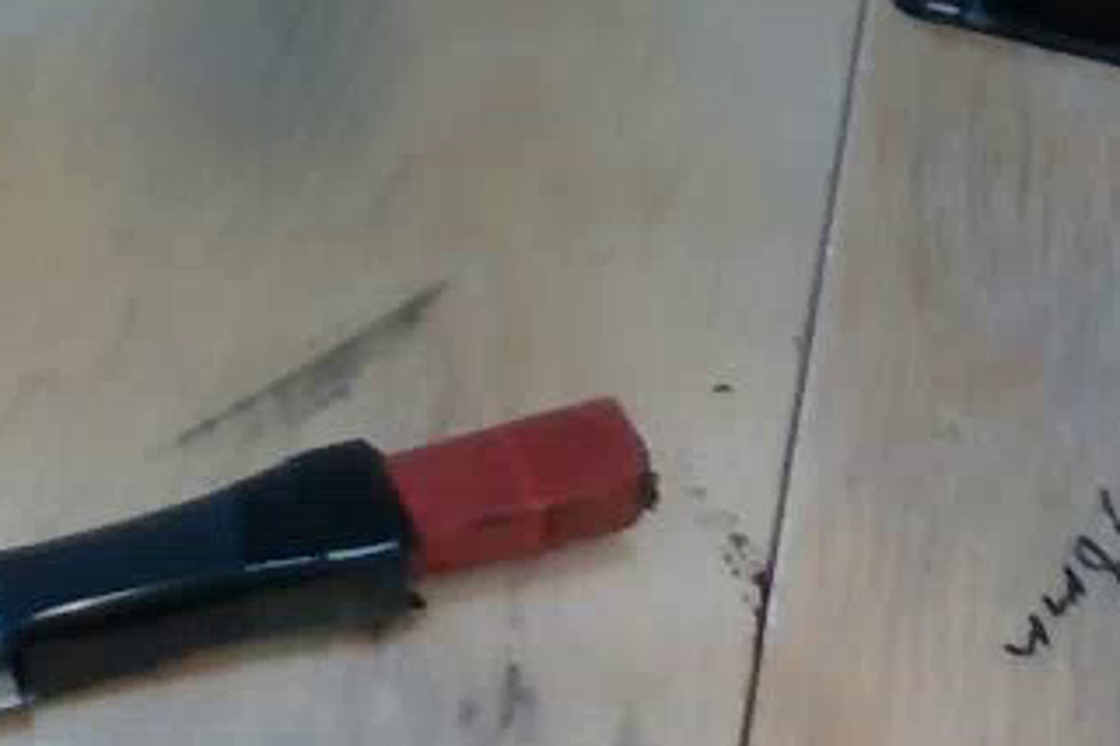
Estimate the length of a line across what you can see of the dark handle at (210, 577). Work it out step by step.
Actual span ≈ 7.0 cm
Endpoints: (3, 636), (407, 521)
Span in pixels = √((407 - 3)² + (636 - 521)²) = 420 px
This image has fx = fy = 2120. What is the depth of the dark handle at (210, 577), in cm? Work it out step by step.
Distance = focal length × actual span / span in pixels = 2120 × 7.0 / 420 = 35.3 cm
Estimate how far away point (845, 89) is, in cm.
49.2
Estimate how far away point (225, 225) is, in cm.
43.5
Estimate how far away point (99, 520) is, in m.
0.390
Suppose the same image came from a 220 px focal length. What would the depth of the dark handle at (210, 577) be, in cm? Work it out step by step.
Distance = focal length × actual span / span in pixels = 220 × 7.0 / 420 = 3.7 cm
